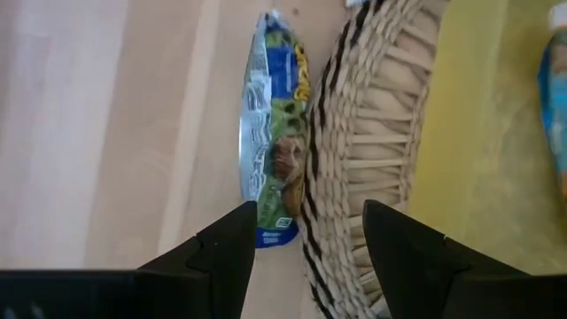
[request] Checking: how far is the shiny blue-and-silver granola bar seen at (x=267, y=133) from my camera right now? (in centimeters) Leave out the unit.
[reply] 16.2
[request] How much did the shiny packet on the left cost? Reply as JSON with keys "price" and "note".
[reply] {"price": null, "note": "The photo doesn't show what the packet cost, so I can't tell."}
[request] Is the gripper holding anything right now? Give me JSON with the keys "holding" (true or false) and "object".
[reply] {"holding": false, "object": null}
[request] Which is at a greater distance from the camera, the spot at pixel (x=80, y=143) or the spot at pixel (x=210, y=231)?
[reply] spot at pixel (x=80, y=143)
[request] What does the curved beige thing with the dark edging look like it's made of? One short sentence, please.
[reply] It seems to be made of woven natural fibre, like straw or wicker.
